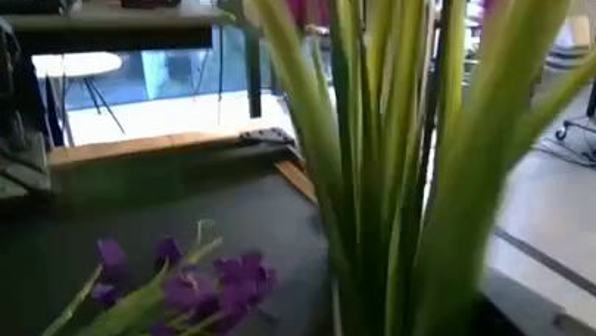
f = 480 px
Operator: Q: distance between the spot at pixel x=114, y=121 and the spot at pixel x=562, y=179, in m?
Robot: I'd say 2.673 m.
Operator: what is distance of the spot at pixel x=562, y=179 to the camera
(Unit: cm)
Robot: It's roughly 255.5 cm from the lens.
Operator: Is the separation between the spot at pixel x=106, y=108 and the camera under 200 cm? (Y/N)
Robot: N
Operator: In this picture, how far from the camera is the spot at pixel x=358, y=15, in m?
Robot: Somewhere near 0.079 m.
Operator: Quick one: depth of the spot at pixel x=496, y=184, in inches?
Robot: Its depth is about 2.9 in.
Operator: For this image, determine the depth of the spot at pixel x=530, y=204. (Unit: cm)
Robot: Maybe 229.0 cm.
